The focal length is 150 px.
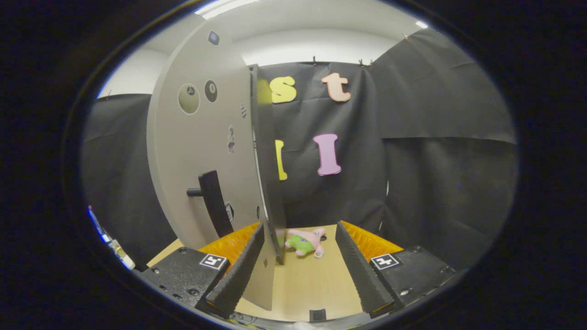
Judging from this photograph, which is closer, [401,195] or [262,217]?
[262,217]

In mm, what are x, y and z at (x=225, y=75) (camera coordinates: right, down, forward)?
(-141, -213, 209)

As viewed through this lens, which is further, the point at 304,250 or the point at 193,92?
the point at 304,250

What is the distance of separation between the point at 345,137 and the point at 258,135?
2.062 feet

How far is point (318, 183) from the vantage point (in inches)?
36.92

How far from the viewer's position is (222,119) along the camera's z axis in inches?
8.73

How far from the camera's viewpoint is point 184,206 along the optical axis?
11.8 cm

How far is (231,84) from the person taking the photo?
0.800ft

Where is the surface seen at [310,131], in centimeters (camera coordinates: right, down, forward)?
(7.7, -27.3, 88.2)

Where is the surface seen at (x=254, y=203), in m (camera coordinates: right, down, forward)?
(-0.113, 0.096, 0.372)

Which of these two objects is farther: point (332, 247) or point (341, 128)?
point (341, 128)

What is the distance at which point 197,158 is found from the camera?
154mm

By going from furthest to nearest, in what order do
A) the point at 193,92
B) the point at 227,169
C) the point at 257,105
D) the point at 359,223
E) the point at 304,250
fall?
the point at 359,223 > the point at 304,250 > the point at 257,105 > the point at 227,169 > the point at 193,92

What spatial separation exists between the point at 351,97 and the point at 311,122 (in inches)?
13.34

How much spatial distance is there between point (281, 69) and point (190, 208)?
43.17 inches

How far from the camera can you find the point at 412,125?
0.570 metres

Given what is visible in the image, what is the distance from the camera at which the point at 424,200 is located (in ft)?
1.893

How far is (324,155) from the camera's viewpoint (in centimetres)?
90.2

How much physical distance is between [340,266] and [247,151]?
0.660 metres

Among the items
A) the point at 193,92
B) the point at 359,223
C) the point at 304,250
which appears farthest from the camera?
the point at 359,223

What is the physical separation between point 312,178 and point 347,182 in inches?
9.09

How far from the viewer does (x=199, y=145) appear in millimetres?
158

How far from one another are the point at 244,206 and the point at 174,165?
0.208m
